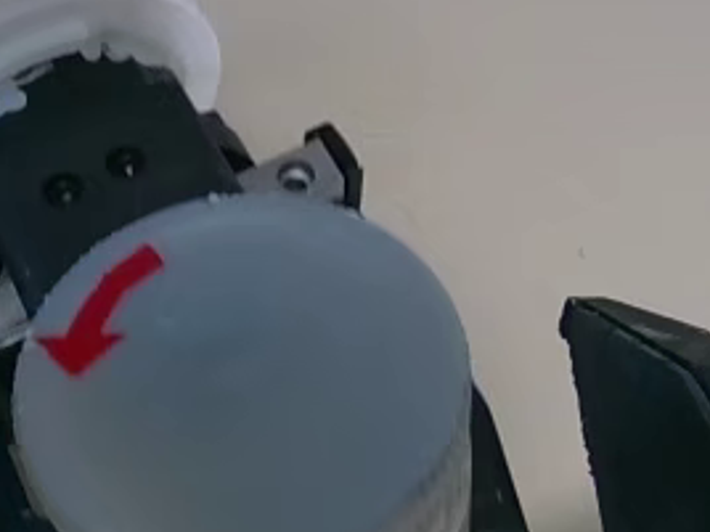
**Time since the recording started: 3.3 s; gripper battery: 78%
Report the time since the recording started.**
The time since the recording started is 3.3 s.

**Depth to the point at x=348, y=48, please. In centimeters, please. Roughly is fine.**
The point at x=348, y=48 is at a depth of 42 cm.

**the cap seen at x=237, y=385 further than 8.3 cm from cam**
yes

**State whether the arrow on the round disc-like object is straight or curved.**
The arrow is curved.

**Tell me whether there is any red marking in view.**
Yes, there is a red marking on the round pale object.

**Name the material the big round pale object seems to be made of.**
It seems to be made of plastic.

